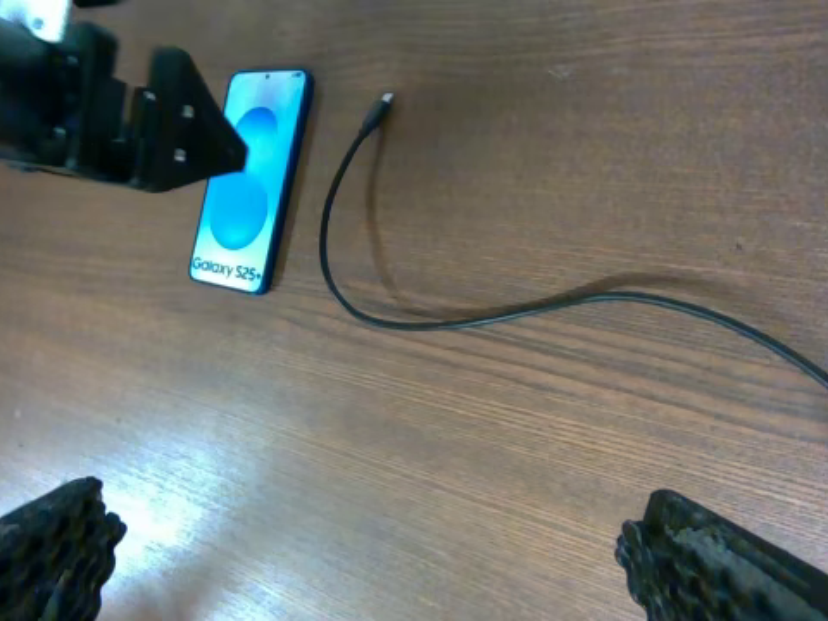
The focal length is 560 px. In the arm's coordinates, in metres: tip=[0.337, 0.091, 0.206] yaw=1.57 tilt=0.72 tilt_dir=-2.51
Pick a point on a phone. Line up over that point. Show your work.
Phone: at (238, 233)
Spot straight below the gripper: (576, 429)
Gap right in the picture ≈ -0.222 m
Gap up in the picture ≈ 0.127 m
Picture right, in the arm's axes = (cos(yaw), sin(yaw)) = (cos(1.57), sin(1.57)) = (0.001, 1.000)
Picture up, in the arm's axes = (-sin(yaw), cos(yaw)) = (-1.000, 0.001)
Move = gap right · picture right + gap up · picture up = -0.222 · (0.001, 1.000) + 0.127 · (-1.000, 0.001) = (-0.127, -0.222) m
New position = tip + move = (0.337, 0.091) + (-0.127, -0.222) = (0.210, -0.131) m
Distance to move = √((-0.127)² + (-0.222)²) = 0.256 m
Lined up to begin with (within 0.02 m)? 0.256 ≥ 0.02, so no
